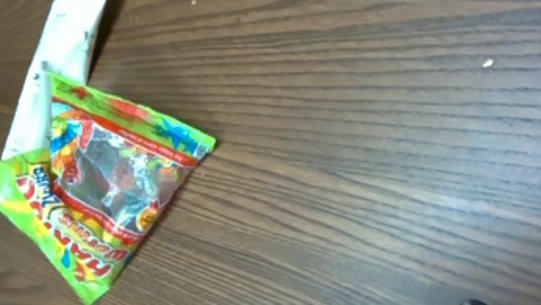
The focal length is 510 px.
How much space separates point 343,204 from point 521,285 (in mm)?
110

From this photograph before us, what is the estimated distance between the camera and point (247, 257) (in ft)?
1.24

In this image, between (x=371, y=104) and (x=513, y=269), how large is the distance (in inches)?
5.07

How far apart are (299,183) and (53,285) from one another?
258 mm

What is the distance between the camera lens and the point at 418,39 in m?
0.34

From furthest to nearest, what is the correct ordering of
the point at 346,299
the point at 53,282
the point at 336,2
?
the point at 53,282 → the point at 336,2 → the point at 346,299

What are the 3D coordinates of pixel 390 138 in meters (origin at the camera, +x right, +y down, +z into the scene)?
(0.077, -0.009, 0.345)

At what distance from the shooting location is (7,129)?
1.656 ft

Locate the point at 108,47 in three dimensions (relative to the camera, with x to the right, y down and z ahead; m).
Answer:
(-0.151, -0.098, 0.456)

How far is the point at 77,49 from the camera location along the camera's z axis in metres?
0.44

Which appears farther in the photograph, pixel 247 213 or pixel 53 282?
pixel 53 282

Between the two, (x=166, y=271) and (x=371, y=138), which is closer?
(x=371, y=138)

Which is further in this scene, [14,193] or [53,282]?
[53,282]

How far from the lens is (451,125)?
1.086ft

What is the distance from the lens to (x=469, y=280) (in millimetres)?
318

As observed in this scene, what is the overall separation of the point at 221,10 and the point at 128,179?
15.6cm

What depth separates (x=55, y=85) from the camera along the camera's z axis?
0.38m

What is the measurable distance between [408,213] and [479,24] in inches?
4.93

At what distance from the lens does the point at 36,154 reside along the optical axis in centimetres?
38.6

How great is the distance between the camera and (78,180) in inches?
15.19

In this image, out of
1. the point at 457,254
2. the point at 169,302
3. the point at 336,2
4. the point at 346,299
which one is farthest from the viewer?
the point at 169,302

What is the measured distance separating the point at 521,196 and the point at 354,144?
0.332 feet

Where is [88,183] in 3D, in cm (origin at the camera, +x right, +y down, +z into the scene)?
(-14.4, 2.5, 38.7)
